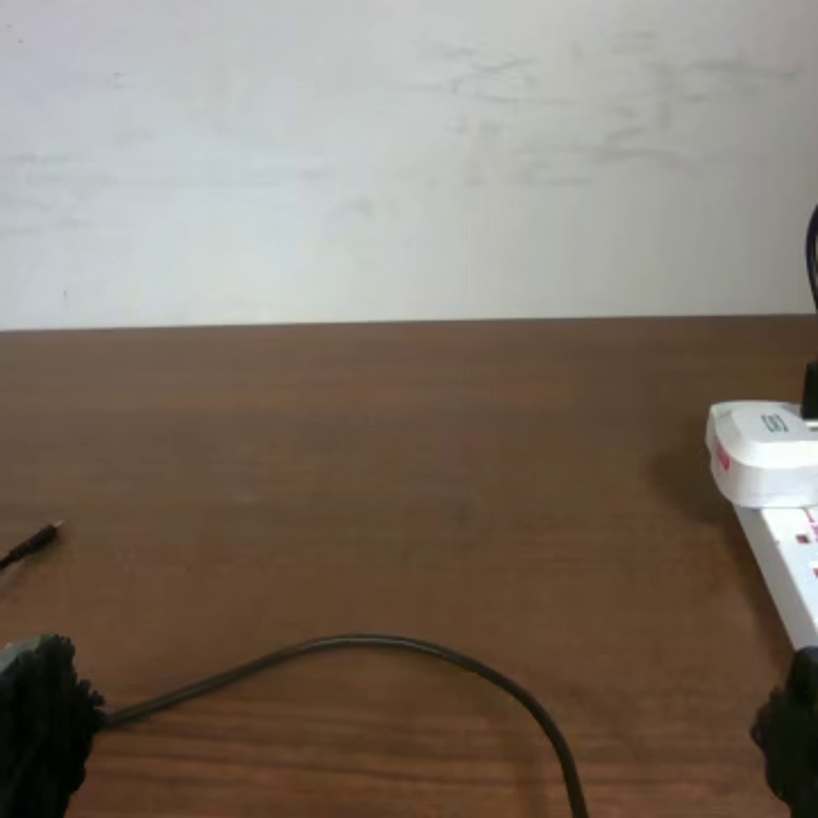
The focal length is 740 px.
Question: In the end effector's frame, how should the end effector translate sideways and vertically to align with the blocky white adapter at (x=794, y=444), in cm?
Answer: 16.5 right, then 8.6 down

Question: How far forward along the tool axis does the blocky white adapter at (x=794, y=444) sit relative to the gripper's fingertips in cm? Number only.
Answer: 23.1

